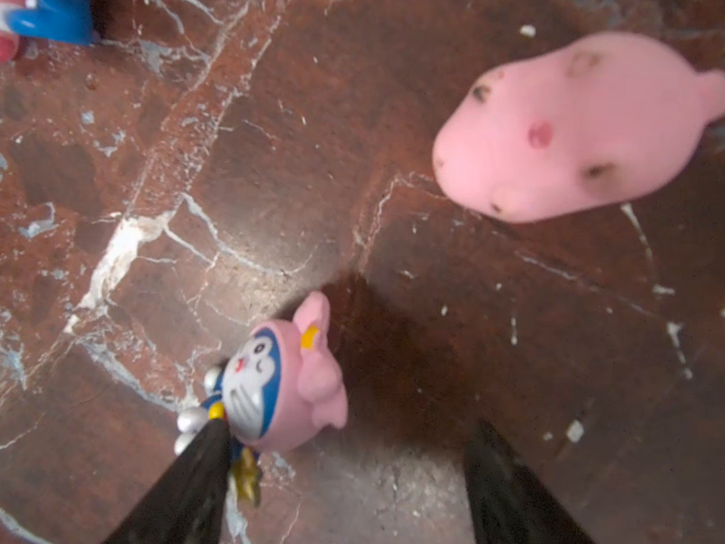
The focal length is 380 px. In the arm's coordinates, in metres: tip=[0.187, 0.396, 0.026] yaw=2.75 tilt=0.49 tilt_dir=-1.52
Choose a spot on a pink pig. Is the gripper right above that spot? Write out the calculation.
Pink pig: at (575, 127)
Where the gripper would land: (351, 403)
Offset right in the image ≈ 0.046 m
Offset up in the image ≈ 0.066 m
Image right, in the arm's axes = (cos(yaw), sin(yaw)) = (cos(2.75), sin(2.75)) = (-0.924, 0.382)
Image up, in the arm's axes = (-sin(yaw), cos(yaw)) = (-0.382, -0.924)
Move = offset right × image right + offset up × image up = 0.046 × (-0.924, 0.382) + 0.066 × (-0.382, -0.924) = (-0.068, -0.043) m
Goal = tip + move = (0.187, 0.396) + (-0.068, -0.043) = (0.119, 0.353) m
Length of the move = √((-0.068)² + (-0.043)²) = 0.080 m
Lined up (within 0.02 m)? 0.080 ≥ 0.02, so no
